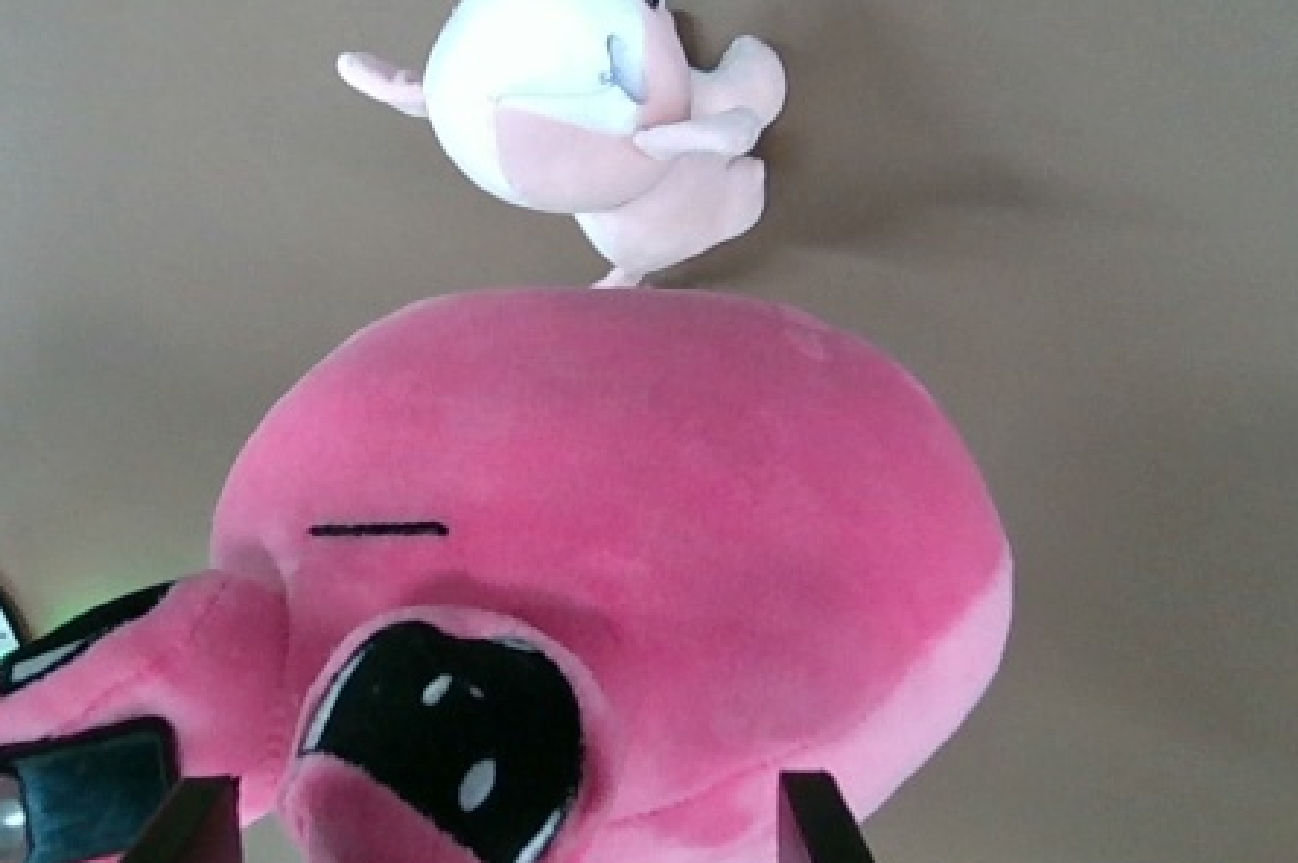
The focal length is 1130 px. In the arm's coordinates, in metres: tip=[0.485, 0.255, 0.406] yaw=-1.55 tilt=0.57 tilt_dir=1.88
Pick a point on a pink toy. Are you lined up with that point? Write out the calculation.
Pink toy: pixel (578, 561)
Going straight down, the gripper lands at: (507, 808)
Gap right in the image ≈ -0.007 m, ignoring height (the point only appears right of the landing spot because of the viewpoint)
Gap up in the image ≈ 0.025 m
Image right, in the arm's axes = (cos(yaw), sin(yaw)) = (cos(-1.55), sin(-1.55)) = (0.021, -1.000)
Image up, in the arm's axes = (-sin(yaw), cos(yaw)) = (1.000, 0.021)
Move = gap right × image right + gap up × image up = -0.007 × (0.021, -1.000) + 0.025 × (1.000, 0.021) = (0.025, 0.008) m
New position = tip + move = (0.485, 0.255) + (0.025, 0.008) = (0.510, 0.263) m
Length of the move = √(0.025² + 0.008²) = 0.026 m
Lined up (within 0.02 m)? 0.026 ≥ 0.02, so no
